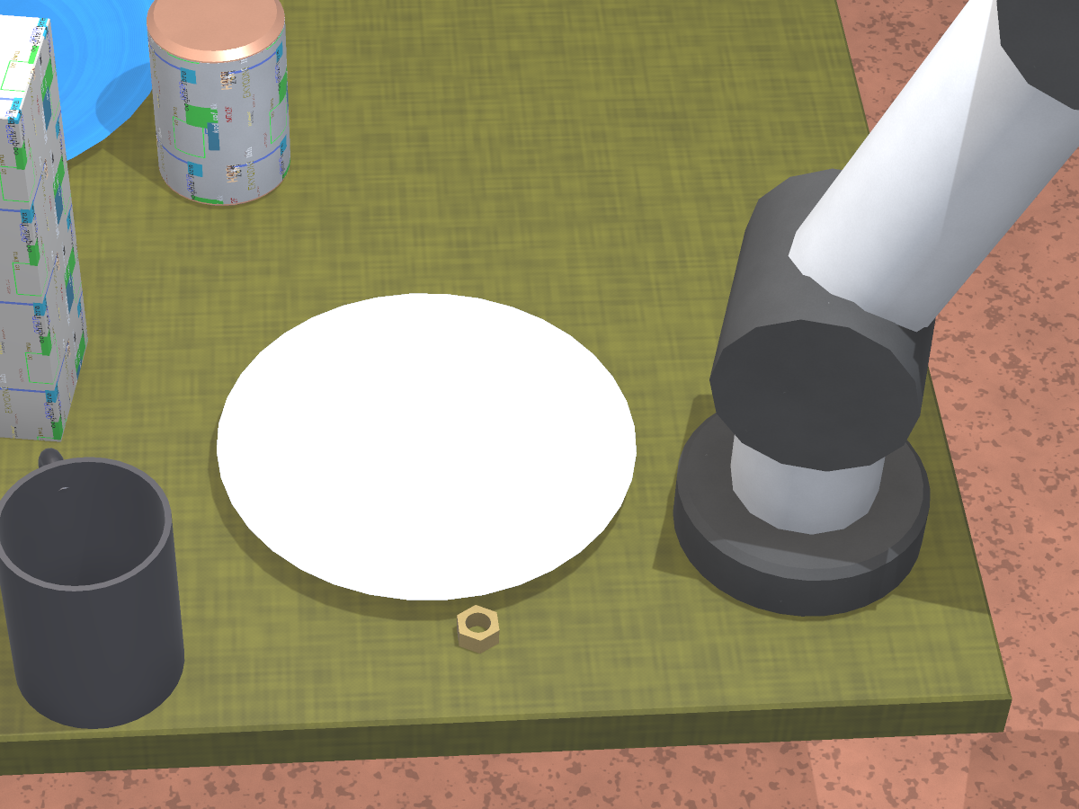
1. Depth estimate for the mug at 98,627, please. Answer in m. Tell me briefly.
The depth is 1.20 meters.
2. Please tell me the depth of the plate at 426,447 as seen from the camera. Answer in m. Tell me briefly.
That's 1.38 meters.
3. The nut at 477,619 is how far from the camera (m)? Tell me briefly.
Somewhere near 1.30 meters.
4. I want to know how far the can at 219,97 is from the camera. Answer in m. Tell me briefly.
About 1.44 meters.
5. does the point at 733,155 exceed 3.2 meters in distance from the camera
No
